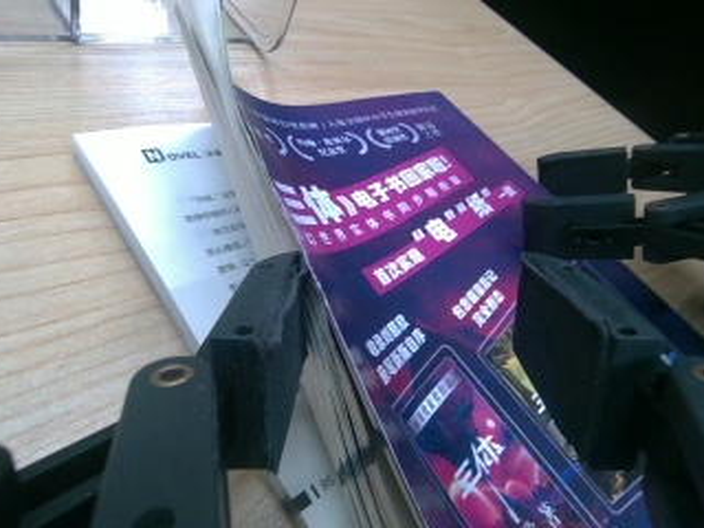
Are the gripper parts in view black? yes, they're black
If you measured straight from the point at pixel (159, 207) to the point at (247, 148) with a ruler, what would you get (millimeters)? 39 millimetres
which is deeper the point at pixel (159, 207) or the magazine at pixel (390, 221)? the magazine
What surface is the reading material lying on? a light wood-grain tabletop
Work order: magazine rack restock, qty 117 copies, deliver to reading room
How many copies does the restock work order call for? 117 copies
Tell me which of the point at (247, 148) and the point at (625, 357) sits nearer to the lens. the point at (625, 357)
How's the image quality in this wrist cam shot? It's a bit soft and low-res, with bright glare washing out parts of the pages.
